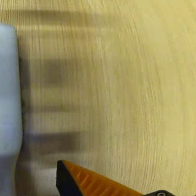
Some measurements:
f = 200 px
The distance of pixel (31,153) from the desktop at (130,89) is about 0.12 m.
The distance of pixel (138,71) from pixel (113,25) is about 0.07 m.
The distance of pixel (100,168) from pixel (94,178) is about 0.06 m.
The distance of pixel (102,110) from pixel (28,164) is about 0.09 m.
